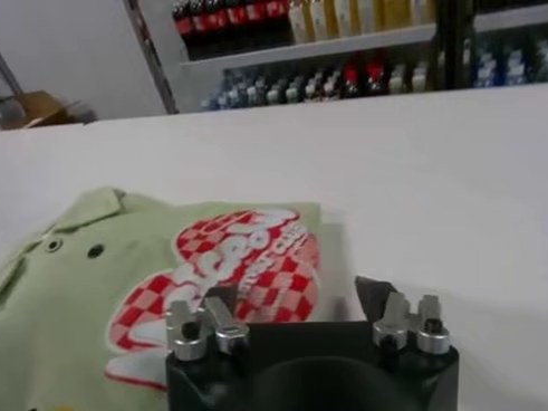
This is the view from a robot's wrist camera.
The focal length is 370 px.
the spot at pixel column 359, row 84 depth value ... 120.5 centimetres.
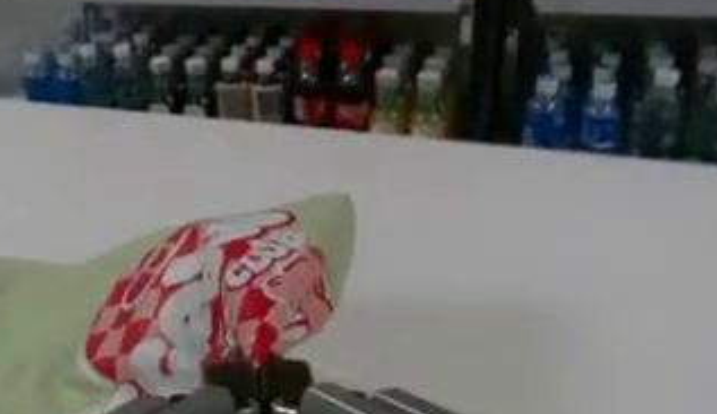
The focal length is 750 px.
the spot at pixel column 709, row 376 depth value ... 34.2 centimetres.
